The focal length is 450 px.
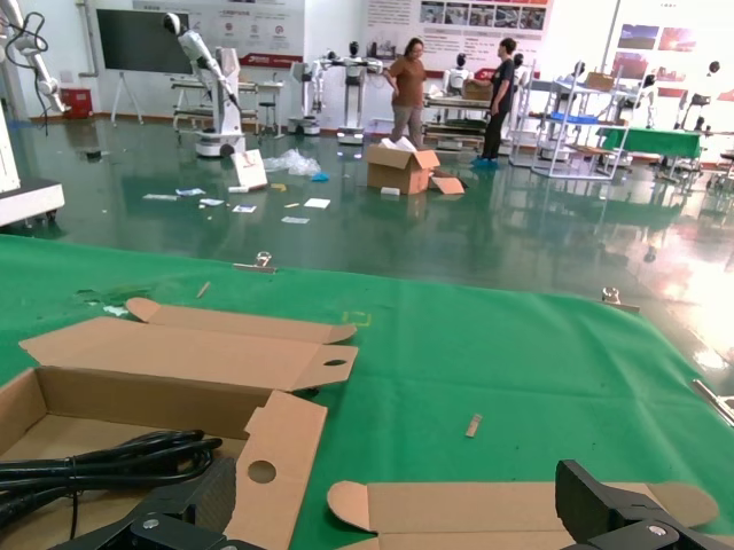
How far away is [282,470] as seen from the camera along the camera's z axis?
0.308m

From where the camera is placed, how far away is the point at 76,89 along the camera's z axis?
5.841 m

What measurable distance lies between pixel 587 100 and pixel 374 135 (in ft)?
8.870

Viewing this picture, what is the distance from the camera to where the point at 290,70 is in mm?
6082

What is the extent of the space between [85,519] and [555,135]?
580.1 centimetres

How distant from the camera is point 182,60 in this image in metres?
5.838

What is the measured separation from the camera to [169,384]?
15.61 inches

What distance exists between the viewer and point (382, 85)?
6075 mm

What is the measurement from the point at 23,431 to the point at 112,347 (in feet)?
0.346

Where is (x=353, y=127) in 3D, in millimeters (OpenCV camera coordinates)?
(-217, -2088, 6234)

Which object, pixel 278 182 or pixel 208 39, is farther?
pixel 208 39

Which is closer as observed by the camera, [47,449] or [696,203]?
[47,449]

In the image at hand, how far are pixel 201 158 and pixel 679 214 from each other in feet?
16.101

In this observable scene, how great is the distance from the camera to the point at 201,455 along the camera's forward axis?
379 millimetres

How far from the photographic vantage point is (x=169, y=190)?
12.907 ft

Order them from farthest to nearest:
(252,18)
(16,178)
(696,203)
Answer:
1. (252,18)
2. (696,203)
3. (16,178)

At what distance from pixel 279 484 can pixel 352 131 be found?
6327 mm

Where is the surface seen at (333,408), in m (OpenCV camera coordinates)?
(-0.037, 0.133, 0.457)

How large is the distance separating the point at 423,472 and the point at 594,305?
452 millimetres

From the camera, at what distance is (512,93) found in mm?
4568

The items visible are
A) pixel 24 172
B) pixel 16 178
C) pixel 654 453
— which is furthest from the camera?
pixel 24 172

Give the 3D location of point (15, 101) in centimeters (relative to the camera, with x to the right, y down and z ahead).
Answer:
(-416.8, -208.3, 523.2)

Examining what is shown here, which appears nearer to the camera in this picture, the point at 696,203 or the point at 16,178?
the point at 16,178
